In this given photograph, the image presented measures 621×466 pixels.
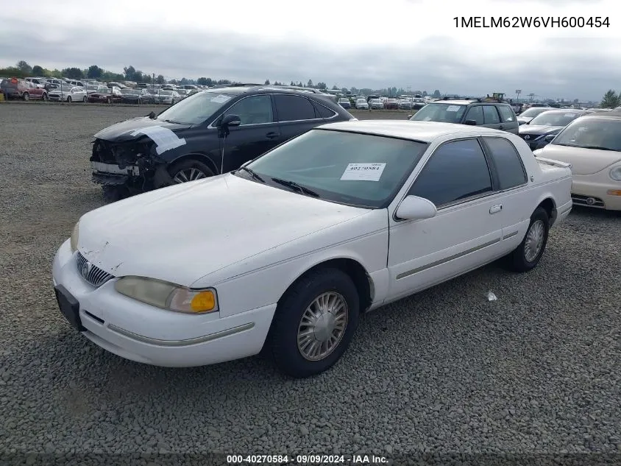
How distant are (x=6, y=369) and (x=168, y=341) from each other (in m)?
1.28

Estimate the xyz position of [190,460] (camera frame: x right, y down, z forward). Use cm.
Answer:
(-59, 112, 251)

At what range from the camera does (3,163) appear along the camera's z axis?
10.1 meters

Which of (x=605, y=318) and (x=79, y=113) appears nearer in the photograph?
(x=605, y=318)

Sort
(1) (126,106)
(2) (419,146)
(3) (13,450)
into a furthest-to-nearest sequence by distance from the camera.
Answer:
(1) (126,106) → (2) (419,146) → (3) (13,450)

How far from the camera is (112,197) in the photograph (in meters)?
7.33

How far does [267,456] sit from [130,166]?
5.03 m

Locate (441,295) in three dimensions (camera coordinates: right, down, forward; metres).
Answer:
(1.16, 0.56, 4.54)

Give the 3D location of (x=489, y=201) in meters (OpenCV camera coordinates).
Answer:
(1.48, -0.26, 4.23)

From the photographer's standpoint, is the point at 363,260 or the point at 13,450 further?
the point at 363,260

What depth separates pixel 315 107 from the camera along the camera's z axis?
315 inches

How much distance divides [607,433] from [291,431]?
175cm

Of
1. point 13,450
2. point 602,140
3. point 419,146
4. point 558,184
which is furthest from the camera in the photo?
point 602,140

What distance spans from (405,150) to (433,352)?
1.50 metres

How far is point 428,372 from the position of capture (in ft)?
10.9

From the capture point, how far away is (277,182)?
392 cm

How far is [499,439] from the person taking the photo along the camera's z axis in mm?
2739

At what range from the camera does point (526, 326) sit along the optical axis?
4.04m

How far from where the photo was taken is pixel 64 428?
2.67 meters

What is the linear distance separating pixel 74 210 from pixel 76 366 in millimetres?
4096

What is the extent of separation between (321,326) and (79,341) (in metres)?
1.69

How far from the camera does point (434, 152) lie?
3861 mm

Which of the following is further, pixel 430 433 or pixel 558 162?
pixel 558 162
